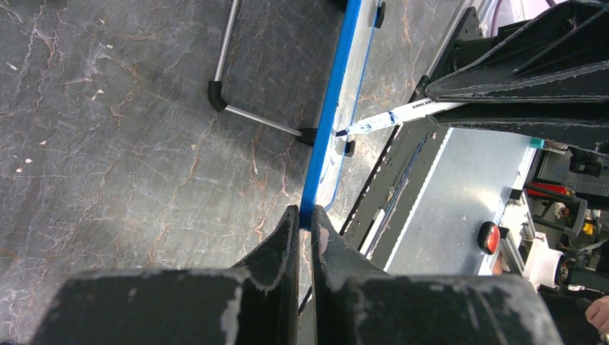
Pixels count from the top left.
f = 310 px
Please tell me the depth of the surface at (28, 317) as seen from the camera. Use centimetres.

20.3 cm.

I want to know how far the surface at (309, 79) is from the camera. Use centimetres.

32.5 cm.

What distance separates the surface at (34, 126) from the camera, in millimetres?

191 mm.

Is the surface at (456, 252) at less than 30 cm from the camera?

No.

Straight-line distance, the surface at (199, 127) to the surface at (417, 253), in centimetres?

42.0 cm.

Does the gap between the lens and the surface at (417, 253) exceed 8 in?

Yes.

